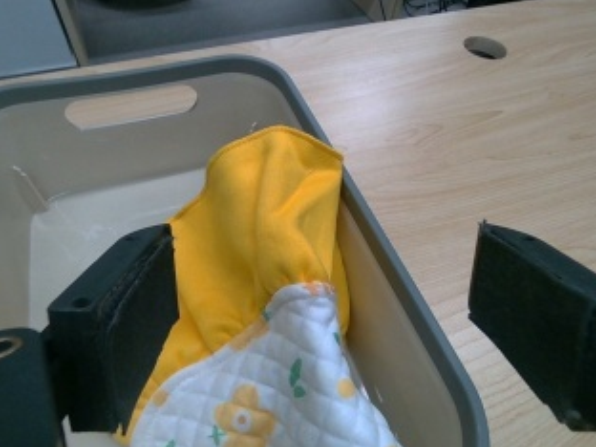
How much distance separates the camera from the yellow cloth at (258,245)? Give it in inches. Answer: 6.8 in
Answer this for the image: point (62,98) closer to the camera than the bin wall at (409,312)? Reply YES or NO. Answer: NO
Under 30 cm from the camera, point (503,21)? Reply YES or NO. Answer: NO
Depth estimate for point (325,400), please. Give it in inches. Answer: 5.8 in
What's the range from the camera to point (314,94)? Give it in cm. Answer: 40.0 cm
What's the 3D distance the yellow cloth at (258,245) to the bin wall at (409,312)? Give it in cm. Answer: 6.9 cm
